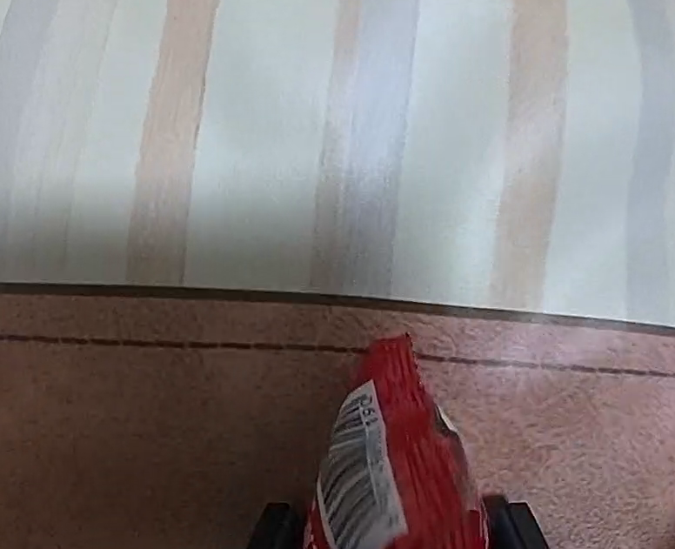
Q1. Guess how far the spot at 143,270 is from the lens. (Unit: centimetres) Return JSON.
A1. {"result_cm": 11.6}

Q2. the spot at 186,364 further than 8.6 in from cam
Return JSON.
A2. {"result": false}

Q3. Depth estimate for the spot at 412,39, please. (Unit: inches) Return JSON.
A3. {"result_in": 4.7}

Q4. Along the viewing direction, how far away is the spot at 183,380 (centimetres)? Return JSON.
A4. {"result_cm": 11.5}

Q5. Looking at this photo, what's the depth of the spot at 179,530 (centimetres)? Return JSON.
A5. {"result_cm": 11.1}

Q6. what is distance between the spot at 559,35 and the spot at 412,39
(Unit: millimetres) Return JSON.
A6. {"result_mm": 38}

